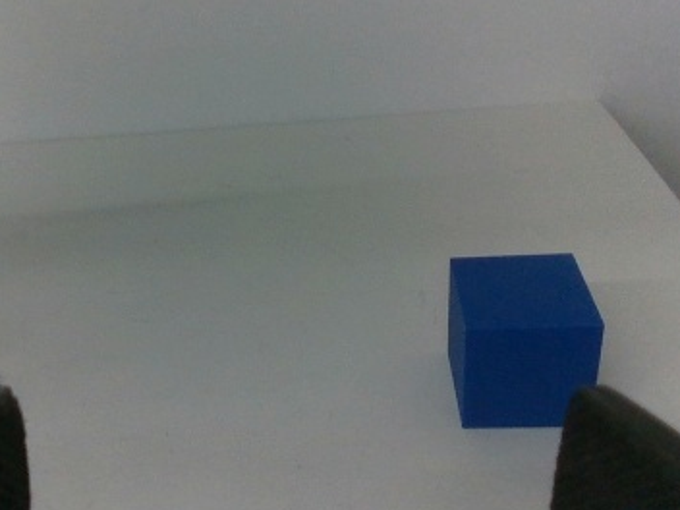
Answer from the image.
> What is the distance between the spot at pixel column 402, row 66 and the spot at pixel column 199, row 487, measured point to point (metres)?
Roughly 0.378 metres in a straight line.
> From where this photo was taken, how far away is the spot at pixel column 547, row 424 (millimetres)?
The depth is 361 millimetres.
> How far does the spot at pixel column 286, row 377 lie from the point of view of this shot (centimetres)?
I'd say 39.0 centimetres.
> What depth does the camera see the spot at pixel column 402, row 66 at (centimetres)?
Maybe 62.4 centimetres.
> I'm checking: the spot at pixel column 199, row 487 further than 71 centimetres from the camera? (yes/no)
no
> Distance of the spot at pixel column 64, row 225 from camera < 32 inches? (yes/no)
yes
